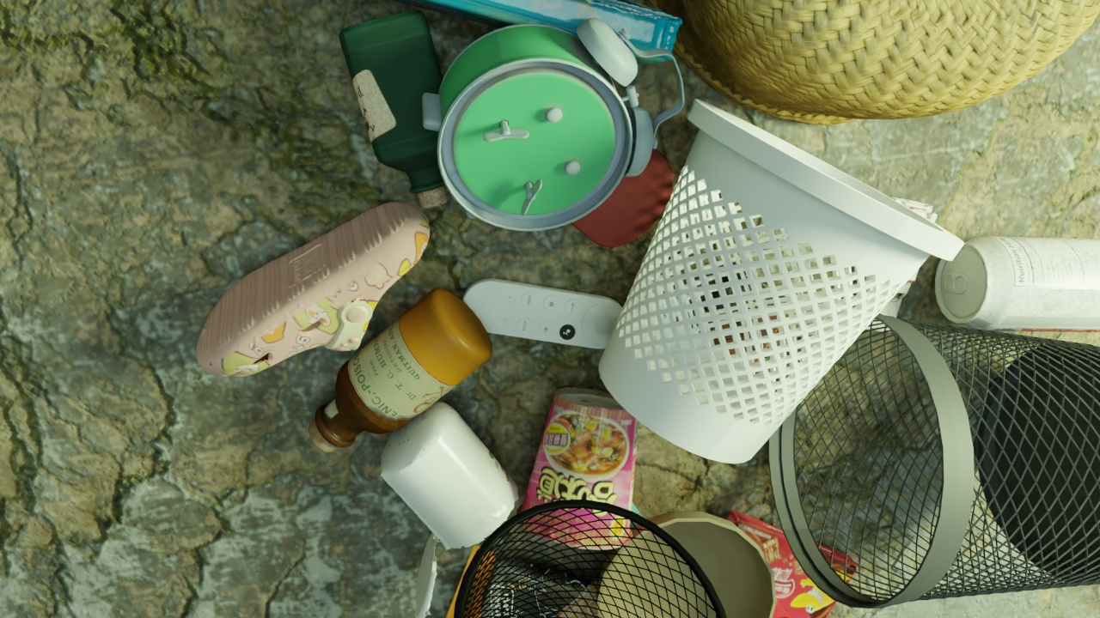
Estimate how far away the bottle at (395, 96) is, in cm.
56.1
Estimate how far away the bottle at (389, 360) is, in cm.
60.8
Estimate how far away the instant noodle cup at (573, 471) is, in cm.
64.2
